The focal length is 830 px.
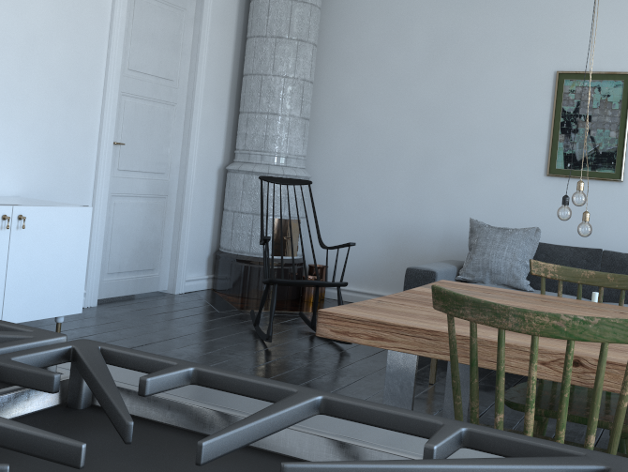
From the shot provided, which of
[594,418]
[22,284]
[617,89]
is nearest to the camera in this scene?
[594,418]

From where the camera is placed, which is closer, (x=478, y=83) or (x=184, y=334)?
(x=184, y=334)

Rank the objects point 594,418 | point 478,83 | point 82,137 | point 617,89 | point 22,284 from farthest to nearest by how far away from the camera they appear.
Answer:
1. point 478,83
2. point 617,89
3. point 82,137
4. point 22,284
5. point 594,418

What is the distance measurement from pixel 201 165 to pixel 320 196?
3.61ft

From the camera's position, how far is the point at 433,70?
22.1ft

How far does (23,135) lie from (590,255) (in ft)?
12.8

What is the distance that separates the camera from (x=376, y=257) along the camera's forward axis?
22.9ft

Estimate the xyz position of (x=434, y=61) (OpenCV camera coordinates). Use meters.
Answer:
(0.99, -1.44, 6.71)

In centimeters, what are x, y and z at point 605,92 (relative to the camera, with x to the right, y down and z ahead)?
(221, -108, 614)

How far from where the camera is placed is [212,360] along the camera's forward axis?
447 cm

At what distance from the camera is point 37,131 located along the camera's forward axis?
5047mm

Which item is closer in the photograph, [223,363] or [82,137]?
[223,363]

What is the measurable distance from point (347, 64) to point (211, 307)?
244 cm

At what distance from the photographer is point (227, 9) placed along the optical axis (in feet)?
22.2

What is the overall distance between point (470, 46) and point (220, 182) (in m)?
2.36

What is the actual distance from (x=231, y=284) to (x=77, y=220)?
7.43ft

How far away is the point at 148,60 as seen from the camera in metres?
6.00

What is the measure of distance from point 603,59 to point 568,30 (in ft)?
1.15

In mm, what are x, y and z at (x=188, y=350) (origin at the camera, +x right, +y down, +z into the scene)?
(-696, 632, 4668)

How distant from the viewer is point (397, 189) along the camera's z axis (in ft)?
22.6

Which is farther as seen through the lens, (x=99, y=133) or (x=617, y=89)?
(x=617, y=89)

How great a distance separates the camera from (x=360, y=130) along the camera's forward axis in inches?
276

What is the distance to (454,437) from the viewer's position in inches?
15.6
